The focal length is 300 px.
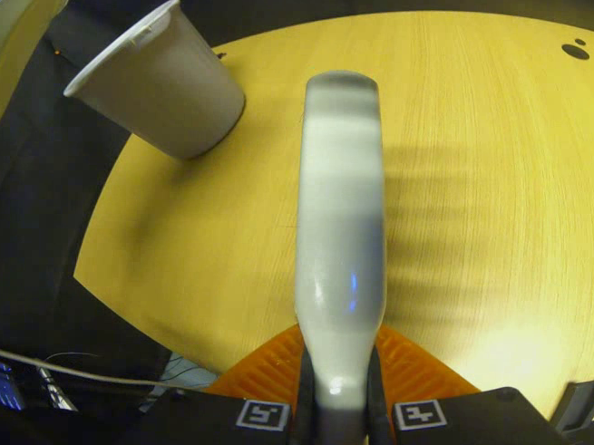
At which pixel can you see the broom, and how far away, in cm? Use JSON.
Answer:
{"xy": [338, 216], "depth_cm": 10.2}

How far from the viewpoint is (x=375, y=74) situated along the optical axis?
0.333m

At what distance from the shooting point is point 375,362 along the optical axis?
0.101 meters

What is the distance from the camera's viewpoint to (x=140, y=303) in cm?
38.5

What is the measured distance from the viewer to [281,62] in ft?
1.413

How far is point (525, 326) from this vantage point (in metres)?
0.178

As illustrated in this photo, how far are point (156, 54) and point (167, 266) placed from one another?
309 millimetres

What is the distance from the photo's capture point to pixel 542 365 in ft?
0.508

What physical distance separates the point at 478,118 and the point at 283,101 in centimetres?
26.6

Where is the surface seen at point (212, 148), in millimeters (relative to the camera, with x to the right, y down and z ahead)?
(-131, -127, 417)

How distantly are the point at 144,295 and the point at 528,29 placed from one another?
780mm

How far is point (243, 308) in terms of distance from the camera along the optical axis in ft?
0.998

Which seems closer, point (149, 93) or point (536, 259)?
point (536, 259)

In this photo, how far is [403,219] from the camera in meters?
0.260

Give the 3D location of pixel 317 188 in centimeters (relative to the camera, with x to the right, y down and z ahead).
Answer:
(0.8, -1.4, 10.6)

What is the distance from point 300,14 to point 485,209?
21.01 inches

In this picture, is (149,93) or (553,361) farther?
(149,93)
